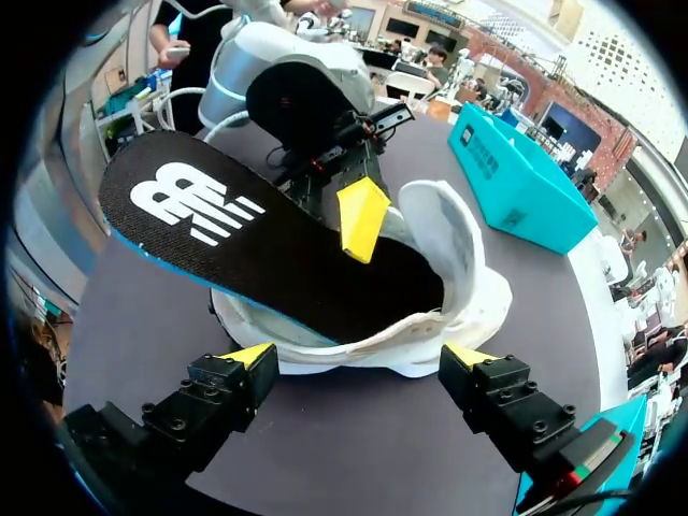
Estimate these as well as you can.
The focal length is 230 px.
the spot at pixel <358, 416> range from camera = 171 millimeters
the spot at pixel <382, 122> ↔ the spot at pixel <401, 401> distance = 238 millimeters
the spot at pixel <535, 257> → the spot at pixel <291, 436> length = 498 millimeters
the spot at pixel <291, 436> observed depth = 148 millimeters
the spot at pixel <343, 133> camera range = 136 millimeters
the spot at pixel <535, 257> depth value = 361 millimeters
nearer item, the spot at pixel <401, 401> vs the spot at pixel <382, 122> = the spot at pixel <382, 122>
direct distance the spot at pixel <507, 216>–the spot at pixel <343, 133> = 343 millimeters
